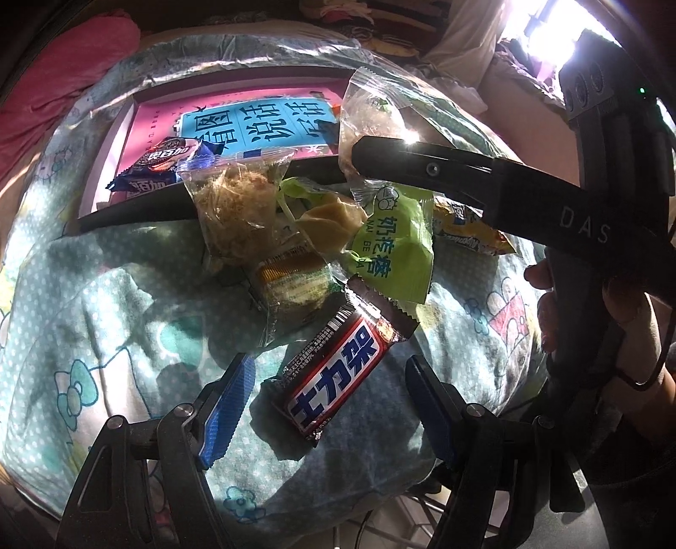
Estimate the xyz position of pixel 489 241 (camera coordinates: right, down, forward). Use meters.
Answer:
(0.120, -0.037, 0.172)

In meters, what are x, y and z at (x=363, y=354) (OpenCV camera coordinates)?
(0.013, 0.028, 0.111)

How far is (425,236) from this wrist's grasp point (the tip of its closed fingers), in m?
0.081

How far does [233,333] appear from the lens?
12.6cm

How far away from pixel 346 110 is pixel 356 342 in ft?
0.392

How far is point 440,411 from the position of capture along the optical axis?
0.250 feet

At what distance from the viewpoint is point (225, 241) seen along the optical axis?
0.118 metres

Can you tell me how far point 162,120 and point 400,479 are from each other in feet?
1.243

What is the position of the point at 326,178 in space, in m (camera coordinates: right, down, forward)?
(-0.004, -0.075, 0.164)

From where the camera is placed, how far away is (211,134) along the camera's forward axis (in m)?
0.188

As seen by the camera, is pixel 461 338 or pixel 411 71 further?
pixel 411 71

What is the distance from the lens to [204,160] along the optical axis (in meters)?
0.120

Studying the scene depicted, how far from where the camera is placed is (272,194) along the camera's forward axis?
0.121 metres

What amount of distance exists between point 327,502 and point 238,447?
0.197 ft

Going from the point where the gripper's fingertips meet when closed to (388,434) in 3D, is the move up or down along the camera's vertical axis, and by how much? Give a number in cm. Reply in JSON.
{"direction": "down", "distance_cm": 4.5}

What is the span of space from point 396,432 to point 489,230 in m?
0.158

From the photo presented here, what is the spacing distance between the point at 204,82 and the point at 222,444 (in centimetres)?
35.6

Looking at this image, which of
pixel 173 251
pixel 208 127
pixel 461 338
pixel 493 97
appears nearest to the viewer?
pixel 173 251

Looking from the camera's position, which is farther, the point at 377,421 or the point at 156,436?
the point at 377,421

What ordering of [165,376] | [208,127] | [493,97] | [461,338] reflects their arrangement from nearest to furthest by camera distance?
1. [165,376]
2. [461,338]
3. [208,127]
4. [493,97]

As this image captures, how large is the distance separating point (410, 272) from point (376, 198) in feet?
0.168

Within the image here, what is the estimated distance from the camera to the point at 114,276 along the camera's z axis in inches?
4.18

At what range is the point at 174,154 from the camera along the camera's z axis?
13.3 centimetres

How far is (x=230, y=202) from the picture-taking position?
11.4cm

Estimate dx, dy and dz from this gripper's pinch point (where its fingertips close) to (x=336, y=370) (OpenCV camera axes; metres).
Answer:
(0.002, 0.000, -0.021)

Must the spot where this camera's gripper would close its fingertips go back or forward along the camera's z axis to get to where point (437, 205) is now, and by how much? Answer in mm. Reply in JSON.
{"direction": "forward", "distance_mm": 39}

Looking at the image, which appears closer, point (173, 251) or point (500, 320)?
point (173, 251)
